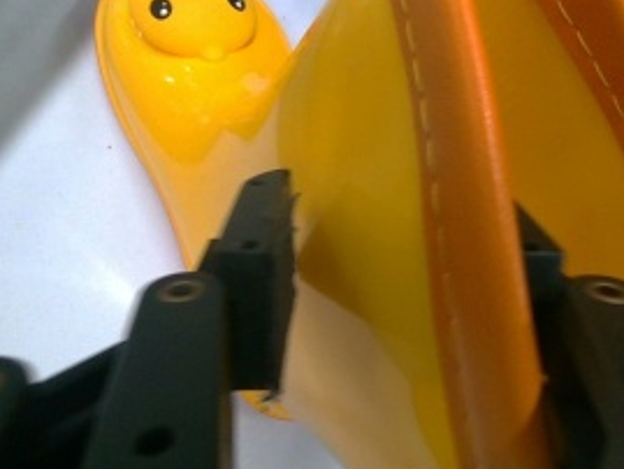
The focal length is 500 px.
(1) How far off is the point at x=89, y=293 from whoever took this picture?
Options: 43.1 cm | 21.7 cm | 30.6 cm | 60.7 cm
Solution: 21.7 cm
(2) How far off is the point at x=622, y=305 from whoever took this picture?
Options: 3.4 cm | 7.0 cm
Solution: 7.0 cm
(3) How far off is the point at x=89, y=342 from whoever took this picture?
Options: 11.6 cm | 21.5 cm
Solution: 21.5 cm
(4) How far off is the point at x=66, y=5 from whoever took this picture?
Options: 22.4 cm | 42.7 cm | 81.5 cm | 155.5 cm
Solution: 22.4 cm
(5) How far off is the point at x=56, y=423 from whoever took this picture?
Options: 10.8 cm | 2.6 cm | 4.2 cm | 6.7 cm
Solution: 6.7 cm
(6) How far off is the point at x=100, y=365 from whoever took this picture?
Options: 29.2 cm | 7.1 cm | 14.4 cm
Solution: 7.1 cm
